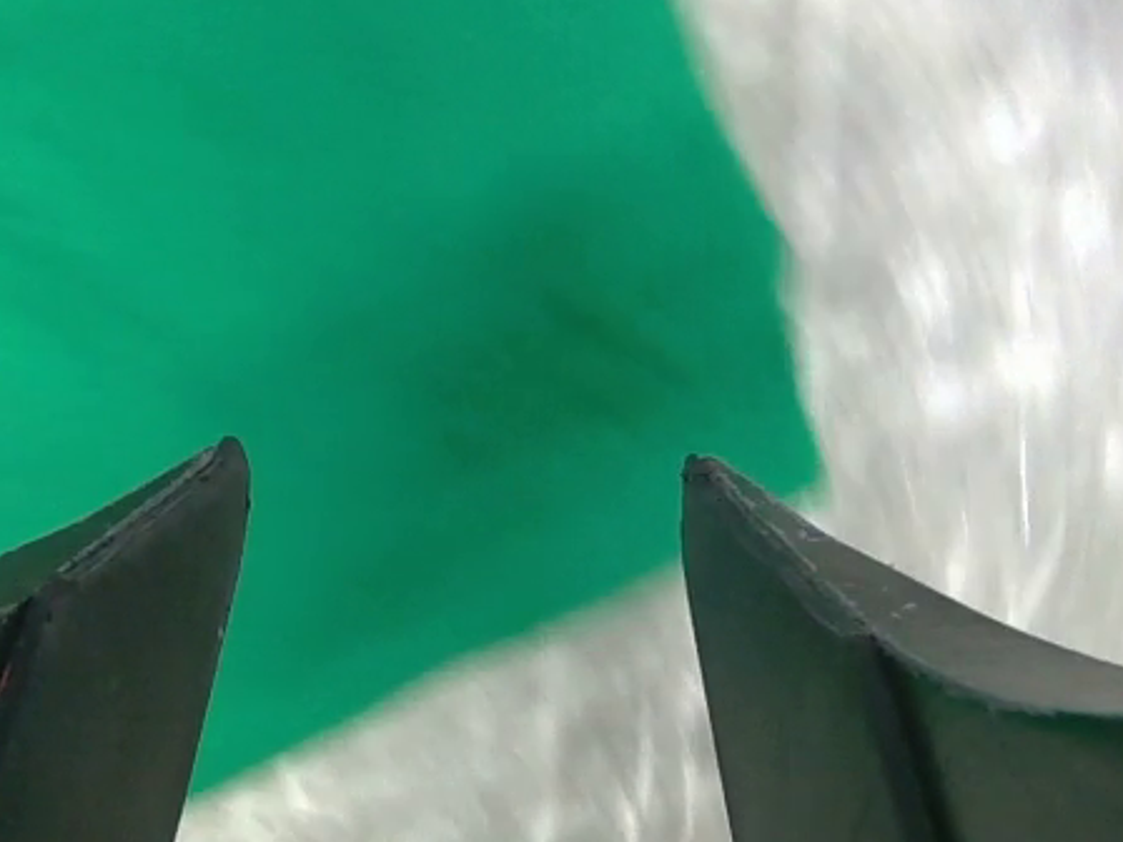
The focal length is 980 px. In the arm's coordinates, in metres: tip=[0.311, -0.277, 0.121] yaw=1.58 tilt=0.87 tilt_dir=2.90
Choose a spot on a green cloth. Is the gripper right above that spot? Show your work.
Green cloth: pixel (284, 126)
Spot straight below the gripper: (368, 411)
Error right in the picture ~ -0.021 m
Error up in the picture ~ 0.067 m
Picture right, in the arm's axes = (cos(yaw), sin(yaw)) = (cos(1.58), sin(1.58)) = (-0.009, 1.000)
Picture up, in the arm's axes = (-sin(yaw), cos(yaw)) = (-1.000, -0.009)
Move = error right * picture right + error up * picture up = -0.021 * (-0.009, 1.000) + 0.067 * (-1.000, -0.009) = (-0.067, -0.022) m
Target = tip + move = (0.311, -0.277) + (-0.067, -0.022) = (0.244, -0.299) m
Length of the move = sqrt((-0.067)**2 + (-0.022)**2) = 0.071 m
Lined up (within 0.02 m)? 0.071 >= 0.02, so no
